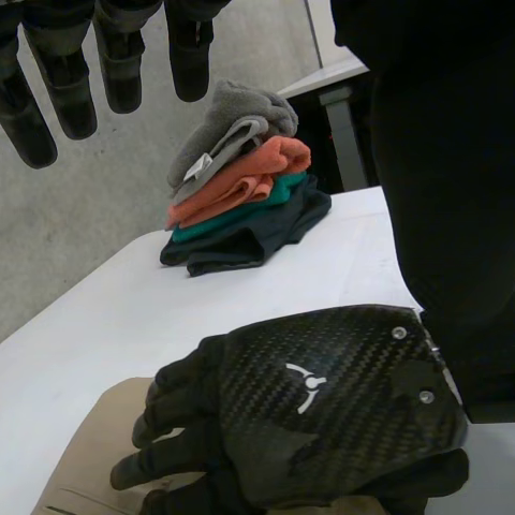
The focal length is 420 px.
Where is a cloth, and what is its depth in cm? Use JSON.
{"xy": [245, 181], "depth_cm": 59.5}
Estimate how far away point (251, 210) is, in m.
0.628
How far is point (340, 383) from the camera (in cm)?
17.0
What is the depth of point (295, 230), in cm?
62.6
